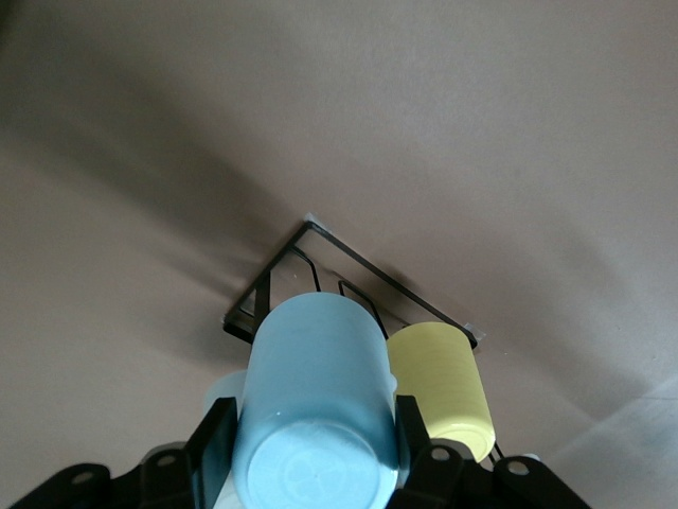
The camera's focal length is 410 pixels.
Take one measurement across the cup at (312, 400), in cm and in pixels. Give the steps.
Physical size ≈ 5.6 cm
Opposite edges: (243, 400), (393, 400)
Apparent size = 393 - 243 = 150 px
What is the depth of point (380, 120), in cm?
31.3
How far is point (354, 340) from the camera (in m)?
0.173
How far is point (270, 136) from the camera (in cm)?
30.8
